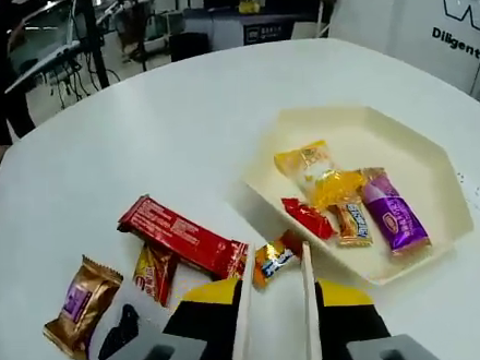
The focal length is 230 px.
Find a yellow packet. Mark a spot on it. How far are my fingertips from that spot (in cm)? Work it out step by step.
Where the fingertips would meet: at (287, 272), depth ≈ 12.8 cm
Yellow packet: at (327, 186), depth ≈ 17.9 cm
Ahead = object depth − fingertip depth = 17.9 − 12.8 = 5.1 cm
Right of the fingertips ≈ 3.5 cm
Down from the fingertips ≈ -4.9 cm
Total distance = √(ahead² + right² + down²) = √(5.1² + 3.5² + (-4.9)²) = 7.9 cm
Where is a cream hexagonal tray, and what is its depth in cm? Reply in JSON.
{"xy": [363, 139], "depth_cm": 26.1}
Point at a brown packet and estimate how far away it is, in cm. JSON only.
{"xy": [93, 289], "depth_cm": 11.0}
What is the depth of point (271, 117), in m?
0.297
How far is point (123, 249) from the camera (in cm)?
15.4
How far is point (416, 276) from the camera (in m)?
0.142
